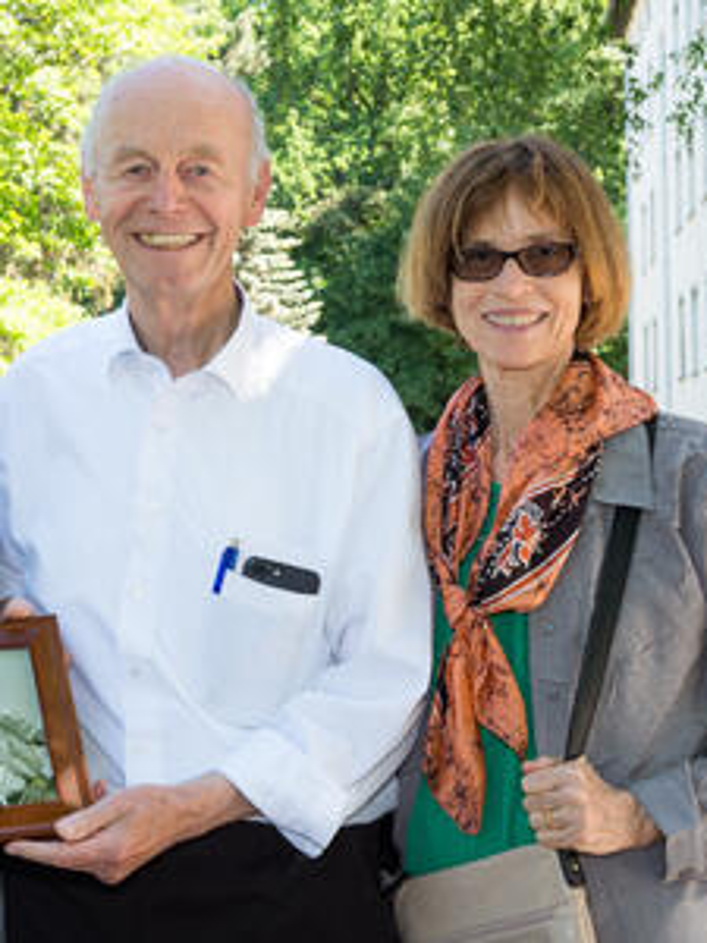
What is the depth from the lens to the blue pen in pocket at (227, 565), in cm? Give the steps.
Edge pixels: (235, 541), (216, 595)
Physical size across the line of sight ~ 10.7 cm
Apparent size = sqrt((235 - 216)**2 + (595 - 541)**2) = 57 px
Focal length ~ 1540 px
Depth = focal length * physical size / apparent size = 1540 * 10.7 / 57 = 289.1 cm
